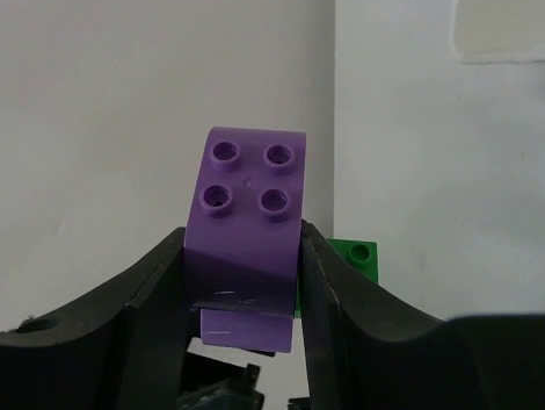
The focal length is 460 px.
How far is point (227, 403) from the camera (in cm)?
24.8
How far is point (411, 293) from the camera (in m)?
0.49
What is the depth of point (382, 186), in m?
0.56
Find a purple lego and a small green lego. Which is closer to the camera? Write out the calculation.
Purple lego: at (242, 235), depth ≈ 12.5 cm
Small green lego: at (358, 252), depth ≈ 14.6 cm
Compare the depths: 12.5 < 14.6
Answer: purple lego
